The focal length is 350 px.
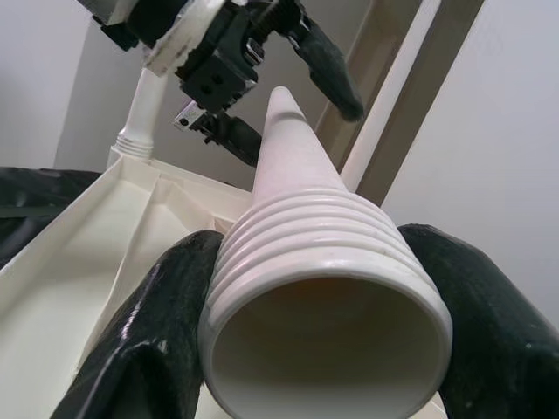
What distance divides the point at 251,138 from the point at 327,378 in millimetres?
178

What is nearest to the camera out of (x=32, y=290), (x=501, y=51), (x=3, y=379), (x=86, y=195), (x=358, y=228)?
(x=358, y=228)

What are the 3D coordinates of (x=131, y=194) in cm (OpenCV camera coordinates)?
(-16.7, -1.2, 39.6)

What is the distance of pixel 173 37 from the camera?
6.12 inches

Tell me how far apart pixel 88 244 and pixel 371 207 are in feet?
0.798

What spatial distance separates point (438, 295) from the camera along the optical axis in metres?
0.062

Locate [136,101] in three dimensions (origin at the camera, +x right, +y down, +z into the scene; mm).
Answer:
(-205, -149, 504)

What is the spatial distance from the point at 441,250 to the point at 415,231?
0.034 feet

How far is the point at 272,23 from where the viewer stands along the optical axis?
18.4 centimetres

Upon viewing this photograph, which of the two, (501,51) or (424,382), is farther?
(501,51)

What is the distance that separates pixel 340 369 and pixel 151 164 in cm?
42.1

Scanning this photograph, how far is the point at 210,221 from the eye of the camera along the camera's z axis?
0.385m

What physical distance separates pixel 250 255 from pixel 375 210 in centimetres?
3.2

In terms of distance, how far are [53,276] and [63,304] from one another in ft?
0.092

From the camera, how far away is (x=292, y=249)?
6.2 cm

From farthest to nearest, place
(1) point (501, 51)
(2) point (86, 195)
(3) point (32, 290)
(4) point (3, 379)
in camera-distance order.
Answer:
1. (1) point (501, 51)
2. (2) point (86, 195)
3. (3) point (32, 290)
4. (4) point (3, 379)

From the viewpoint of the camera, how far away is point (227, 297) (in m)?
0.061

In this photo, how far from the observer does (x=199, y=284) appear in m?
0.069

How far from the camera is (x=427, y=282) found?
0.064 meters

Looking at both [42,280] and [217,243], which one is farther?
[42,280]

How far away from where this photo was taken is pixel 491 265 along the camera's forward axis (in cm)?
6.8

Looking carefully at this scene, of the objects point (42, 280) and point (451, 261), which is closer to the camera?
point (451, 261)

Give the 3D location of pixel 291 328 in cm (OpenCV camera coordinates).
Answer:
(0.3, 3.1, 8.7)
